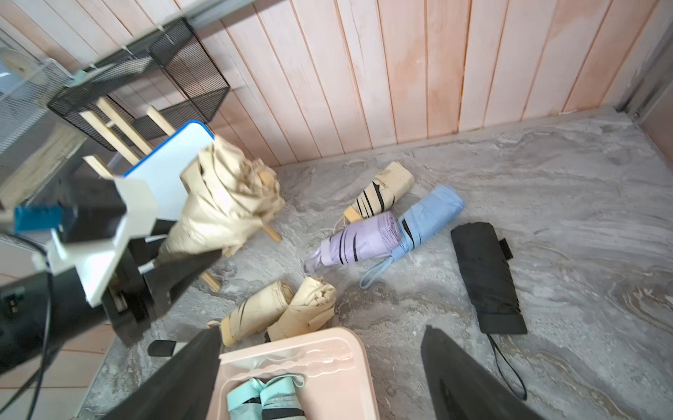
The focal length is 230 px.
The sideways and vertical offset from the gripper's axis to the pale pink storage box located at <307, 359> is 2.6 cm left and 26.3 cm down.
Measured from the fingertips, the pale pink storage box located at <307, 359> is 30.8 cm away.
